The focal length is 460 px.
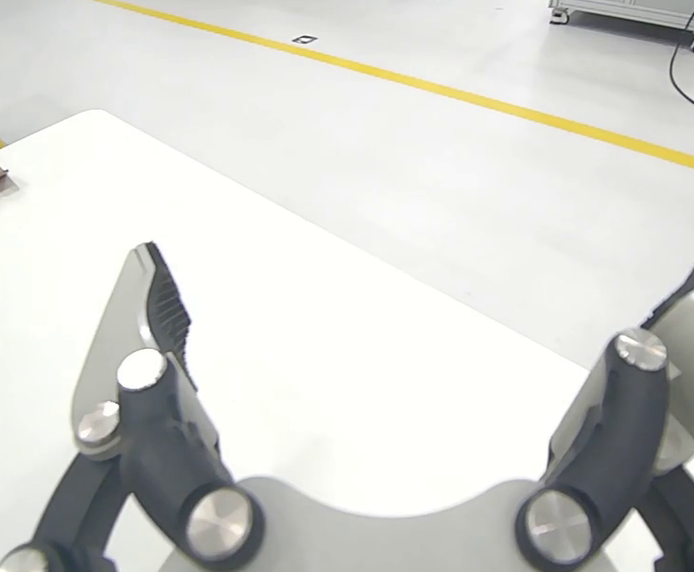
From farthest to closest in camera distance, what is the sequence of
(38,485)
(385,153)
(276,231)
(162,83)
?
(162,83)
(385,153)
(276,231)
(38,485)

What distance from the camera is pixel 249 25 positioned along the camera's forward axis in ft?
7.350

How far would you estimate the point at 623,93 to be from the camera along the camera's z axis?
1846mm

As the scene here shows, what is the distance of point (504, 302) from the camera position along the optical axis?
3.828 feet

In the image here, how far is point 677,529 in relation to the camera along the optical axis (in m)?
0.071

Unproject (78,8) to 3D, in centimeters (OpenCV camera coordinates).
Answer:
(-138.0, -140.0, 224.1)

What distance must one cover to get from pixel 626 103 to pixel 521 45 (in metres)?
0.734

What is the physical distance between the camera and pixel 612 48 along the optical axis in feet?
7.133

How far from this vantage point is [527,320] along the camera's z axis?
1.125m

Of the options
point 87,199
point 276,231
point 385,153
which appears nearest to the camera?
point 276,231

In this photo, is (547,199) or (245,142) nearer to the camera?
(547,199)

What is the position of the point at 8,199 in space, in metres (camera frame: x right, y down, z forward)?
(-0.402, -0.104, 0.575)

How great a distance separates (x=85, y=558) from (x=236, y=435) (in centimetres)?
30.7

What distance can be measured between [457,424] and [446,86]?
1909 millimetres

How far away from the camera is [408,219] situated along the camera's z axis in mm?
1397

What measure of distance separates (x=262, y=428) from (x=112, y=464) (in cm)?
30.0

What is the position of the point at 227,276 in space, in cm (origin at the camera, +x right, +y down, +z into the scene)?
(-11.8, -1.3, 47.8)

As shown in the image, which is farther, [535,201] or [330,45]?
[330,45]

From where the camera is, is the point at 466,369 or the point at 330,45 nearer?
the point at 466,369

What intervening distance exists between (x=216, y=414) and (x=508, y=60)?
2320 millimetres

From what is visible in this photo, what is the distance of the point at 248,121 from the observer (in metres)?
1.749

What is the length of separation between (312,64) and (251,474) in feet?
7.020

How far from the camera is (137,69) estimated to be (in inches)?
72.65
